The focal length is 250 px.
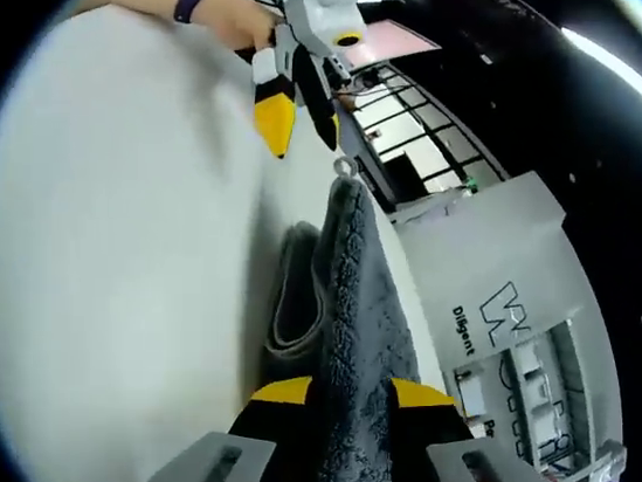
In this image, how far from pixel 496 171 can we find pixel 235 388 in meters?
3.683

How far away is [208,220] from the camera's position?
19.3cm

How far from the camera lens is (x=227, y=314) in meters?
0.157

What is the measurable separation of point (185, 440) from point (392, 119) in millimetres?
4691

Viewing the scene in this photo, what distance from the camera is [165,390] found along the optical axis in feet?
0.288

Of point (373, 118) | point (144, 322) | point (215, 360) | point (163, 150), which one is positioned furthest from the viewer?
point (373, 118)

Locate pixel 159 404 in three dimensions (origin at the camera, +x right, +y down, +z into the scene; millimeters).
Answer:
(-80, 73, 80)

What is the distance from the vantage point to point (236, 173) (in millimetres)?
277

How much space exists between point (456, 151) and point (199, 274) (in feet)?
12.797

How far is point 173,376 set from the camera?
0.097 metres

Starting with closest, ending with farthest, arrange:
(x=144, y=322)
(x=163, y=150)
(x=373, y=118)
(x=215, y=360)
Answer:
1. (x=144, y=322)
2. (x=215, y=360)
3. (x=163, y=150)
4. (x=373, y=118)

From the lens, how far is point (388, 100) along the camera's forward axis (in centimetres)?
415.0

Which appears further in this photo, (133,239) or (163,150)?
(163,150)

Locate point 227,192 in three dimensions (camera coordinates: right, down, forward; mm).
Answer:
(-97, -51, 240)

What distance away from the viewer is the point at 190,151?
21.6 cm

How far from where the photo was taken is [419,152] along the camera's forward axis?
348.5cm

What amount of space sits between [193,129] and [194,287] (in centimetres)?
19.8

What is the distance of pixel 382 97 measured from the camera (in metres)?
4.228

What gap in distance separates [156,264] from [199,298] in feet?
0.119

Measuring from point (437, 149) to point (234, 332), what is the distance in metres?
3.958

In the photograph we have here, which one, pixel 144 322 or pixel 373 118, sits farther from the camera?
pixel 373 118

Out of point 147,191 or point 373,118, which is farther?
point 373,118

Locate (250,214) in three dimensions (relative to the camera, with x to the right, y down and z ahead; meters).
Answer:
(-0.074, -0.029, 0.255)
